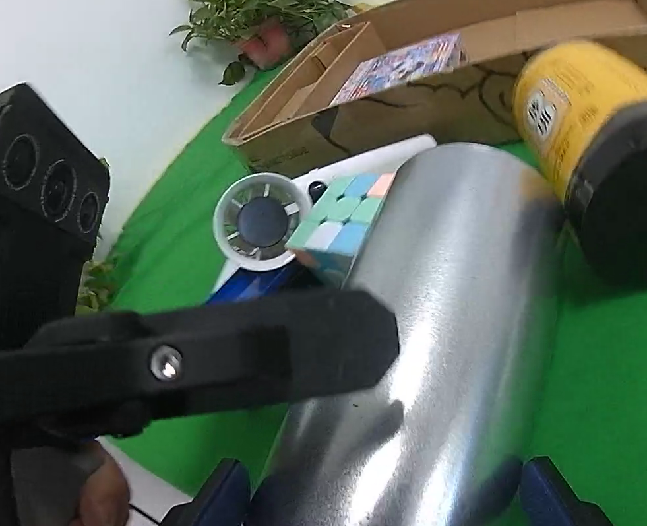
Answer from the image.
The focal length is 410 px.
The camera is separated from the spot at pixel (150, 86) by 95.0 centimetres.
The camera is separated from the spot at pixel (479, 420) by 10.2 centimetres.
The camera is separated from the spot at pixel (185, 225) by 55.9 centimetres.
The camera is separated from the spot at pixel (245, 86) by 111.9 centimetres.
The camera is separated from the spot at pixel (341, 429) by 10.3 centimetres.
The camera is separated from the spot at pixel (623, 444) by 11.9 centimetres.
distance from the spot at pixel (185, 225) to the spot at pixel (300, 280) is roughly 35.2 centimetres
